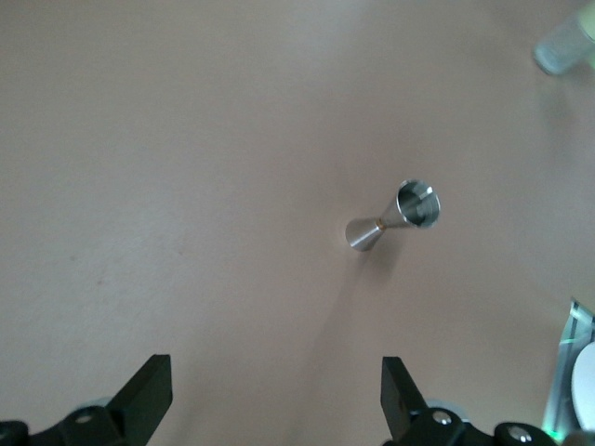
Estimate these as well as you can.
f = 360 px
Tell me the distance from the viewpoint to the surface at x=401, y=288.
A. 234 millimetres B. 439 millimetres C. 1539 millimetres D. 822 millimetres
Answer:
B. 439 millimetres
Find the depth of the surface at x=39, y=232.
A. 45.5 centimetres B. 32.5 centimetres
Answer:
B. 32.5 centimetres
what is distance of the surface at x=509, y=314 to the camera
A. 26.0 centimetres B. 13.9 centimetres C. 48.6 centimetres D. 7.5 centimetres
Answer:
C. 48.6 centimetres
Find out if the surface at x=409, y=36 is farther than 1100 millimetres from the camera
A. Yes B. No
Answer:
B. No
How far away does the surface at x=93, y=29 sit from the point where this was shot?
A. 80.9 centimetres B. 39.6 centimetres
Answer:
B. 39.6 centimetres
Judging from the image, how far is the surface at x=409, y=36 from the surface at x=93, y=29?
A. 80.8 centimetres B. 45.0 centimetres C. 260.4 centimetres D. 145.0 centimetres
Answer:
B. 45.0 centimetres
